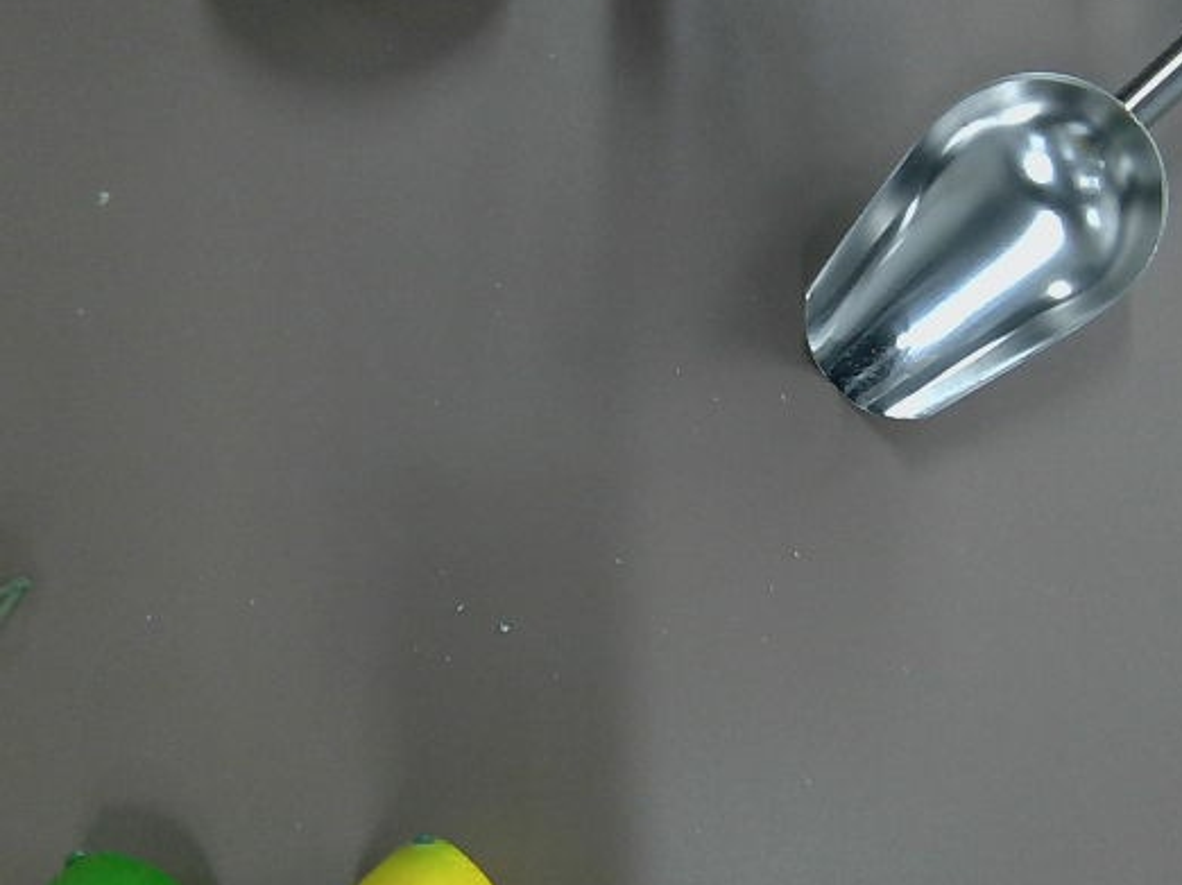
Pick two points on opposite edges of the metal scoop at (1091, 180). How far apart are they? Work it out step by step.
Real size ~ 8.6 cm
Opposite edges: (994, 84), (1156, 245)
Size in the image = sqrt((1156 - 994)**2 + (245 - 84)**2) = 228 px
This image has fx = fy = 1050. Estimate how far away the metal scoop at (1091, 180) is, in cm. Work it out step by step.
Depth = focal length * real size / size in the image = 1050 * 8.6 / 228 = 39.6 cm
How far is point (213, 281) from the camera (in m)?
0.432
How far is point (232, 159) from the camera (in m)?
0.439
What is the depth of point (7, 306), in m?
0.431
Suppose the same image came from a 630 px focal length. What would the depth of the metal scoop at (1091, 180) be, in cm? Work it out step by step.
Depth = focal length * real size / size in the image = 630 * 8.6 / 228 = 23.8 cm
